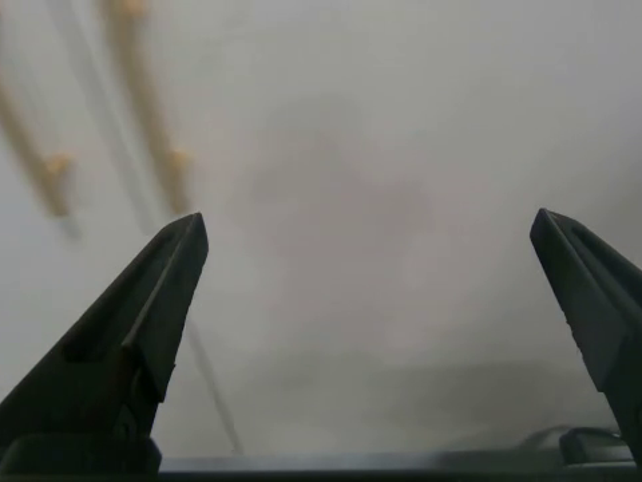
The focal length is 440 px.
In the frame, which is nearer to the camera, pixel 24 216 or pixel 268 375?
pixel 24 216

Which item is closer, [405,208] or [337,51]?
[337,51]

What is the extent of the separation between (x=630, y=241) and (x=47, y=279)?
1.496ft

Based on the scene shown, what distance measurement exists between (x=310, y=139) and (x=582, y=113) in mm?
165

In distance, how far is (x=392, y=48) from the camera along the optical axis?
0.23m

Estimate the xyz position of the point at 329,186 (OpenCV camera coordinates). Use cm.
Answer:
(0.6, -3.6, 28.9)

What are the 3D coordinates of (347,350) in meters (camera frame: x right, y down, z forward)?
(0.026, 0.105, 0.416)

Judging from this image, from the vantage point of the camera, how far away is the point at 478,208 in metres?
0.30

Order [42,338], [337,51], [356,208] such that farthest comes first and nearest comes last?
1. [42,338]
2. [356,208]
3. [337,51]

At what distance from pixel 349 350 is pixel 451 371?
0.12 meters

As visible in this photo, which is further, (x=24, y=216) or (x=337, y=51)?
(x=24, y=216)

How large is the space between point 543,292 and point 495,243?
0.273 ft

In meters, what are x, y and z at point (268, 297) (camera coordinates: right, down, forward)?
(-0.043, 0.048, 0.364)

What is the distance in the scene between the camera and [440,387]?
0.47 m

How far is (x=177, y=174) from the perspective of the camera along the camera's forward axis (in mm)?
282

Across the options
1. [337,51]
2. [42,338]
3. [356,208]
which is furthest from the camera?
[42,338]

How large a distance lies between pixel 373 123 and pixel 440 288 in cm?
16.3

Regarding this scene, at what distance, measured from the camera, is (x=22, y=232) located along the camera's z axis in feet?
1.02

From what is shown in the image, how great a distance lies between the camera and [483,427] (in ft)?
1.76

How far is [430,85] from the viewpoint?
9.53 inches

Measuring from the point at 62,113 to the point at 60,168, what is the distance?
0.131 feet

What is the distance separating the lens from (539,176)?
11.13 inches

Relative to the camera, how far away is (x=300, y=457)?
59.0cm
